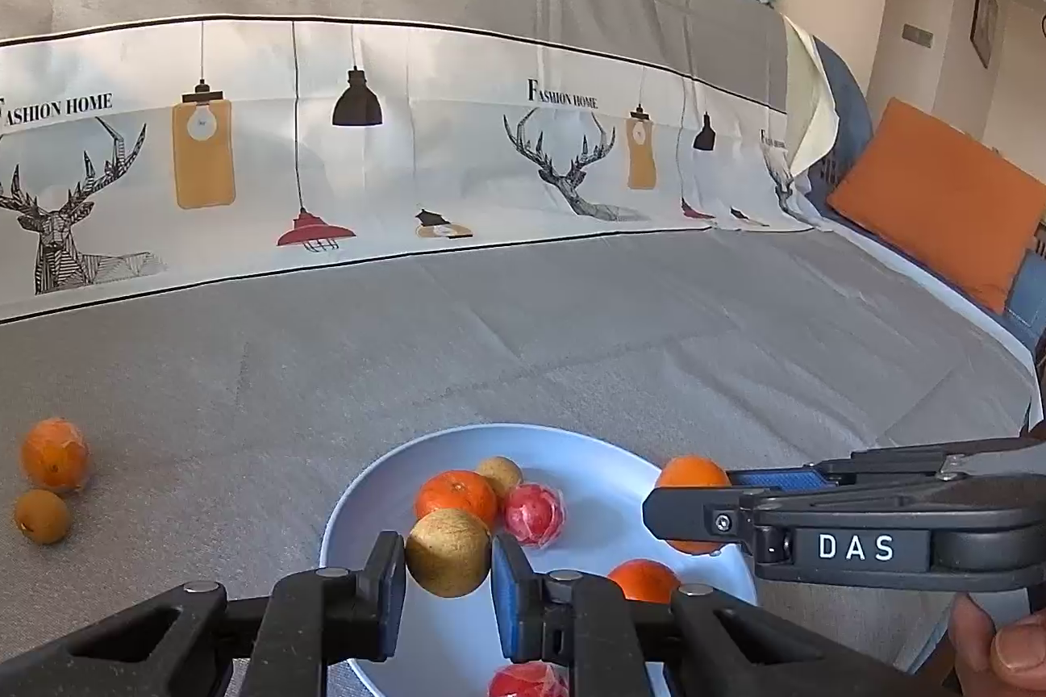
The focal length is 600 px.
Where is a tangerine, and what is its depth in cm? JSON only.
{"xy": [456, 489], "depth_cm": 28.0}
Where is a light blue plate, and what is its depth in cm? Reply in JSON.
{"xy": [447, 656], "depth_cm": 23.7}
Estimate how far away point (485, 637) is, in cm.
24.7
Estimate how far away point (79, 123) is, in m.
0.444
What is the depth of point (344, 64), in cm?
56.0
